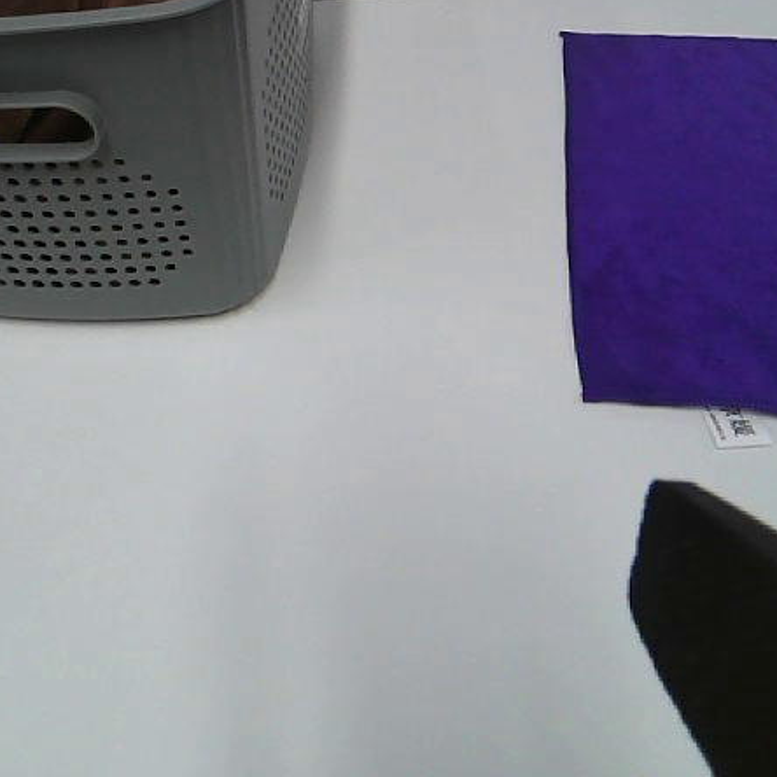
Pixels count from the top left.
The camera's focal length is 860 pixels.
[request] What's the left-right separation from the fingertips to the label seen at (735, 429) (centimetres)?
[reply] For the label seen at (735, 429): 21.3 centimetres to the right.
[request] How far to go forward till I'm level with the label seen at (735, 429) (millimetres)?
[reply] Approximately 260 millimetres.
